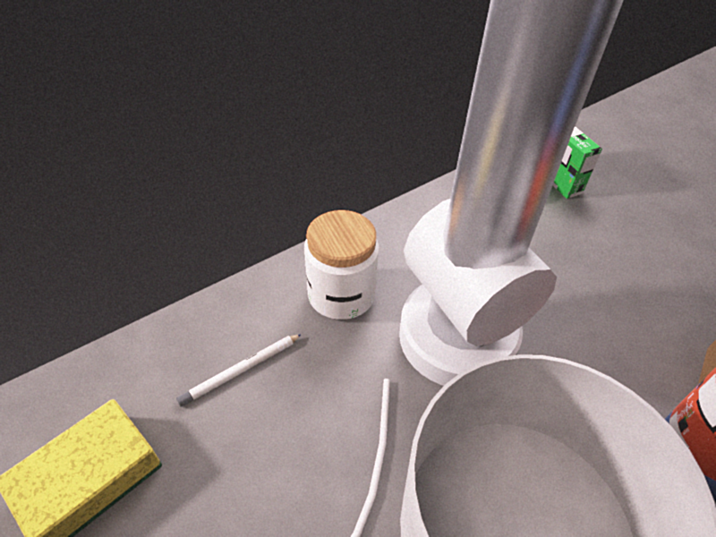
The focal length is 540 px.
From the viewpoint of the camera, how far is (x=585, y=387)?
43.0cm

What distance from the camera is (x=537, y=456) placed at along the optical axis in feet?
1.591

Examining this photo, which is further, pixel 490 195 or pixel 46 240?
pixel 46 240

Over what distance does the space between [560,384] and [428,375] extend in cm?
13.3

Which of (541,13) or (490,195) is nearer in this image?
(541,13)

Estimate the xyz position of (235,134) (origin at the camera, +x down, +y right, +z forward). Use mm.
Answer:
(-489, -446, 1964)

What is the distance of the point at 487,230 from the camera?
1.324ft

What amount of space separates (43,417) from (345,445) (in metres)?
0.284

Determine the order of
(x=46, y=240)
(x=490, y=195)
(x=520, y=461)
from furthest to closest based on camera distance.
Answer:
(x=46, y=240) → (x=520, y=461) → (x=490, y=195)

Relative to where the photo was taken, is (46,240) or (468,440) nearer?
(468,440)

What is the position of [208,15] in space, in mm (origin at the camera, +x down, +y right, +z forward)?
(-1224, -721, 2603)

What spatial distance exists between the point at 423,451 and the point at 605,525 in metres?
0.161

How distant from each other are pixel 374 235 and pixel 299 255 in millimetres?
145

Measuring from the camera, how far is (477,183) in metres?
0.381

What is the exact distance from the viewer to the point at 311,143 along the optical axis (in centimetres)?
193.8

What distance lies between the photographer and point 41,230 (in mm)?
1619

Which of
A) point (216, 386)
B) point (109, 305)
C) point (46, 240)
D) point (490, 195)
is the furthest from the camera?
point (46, 240)

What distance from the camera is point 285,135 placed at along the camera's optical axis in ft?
6.452

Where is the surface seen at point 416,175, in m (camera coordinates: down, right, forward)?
(-0.315, 0.199, 1.830)

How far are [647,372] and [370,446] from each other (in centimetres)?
29.6

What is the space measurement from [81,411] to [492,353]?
0.394m

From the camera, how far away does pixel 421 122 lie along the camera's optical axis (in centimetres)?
204.3

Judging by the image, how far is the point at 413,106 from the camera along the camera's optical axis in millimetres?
2111
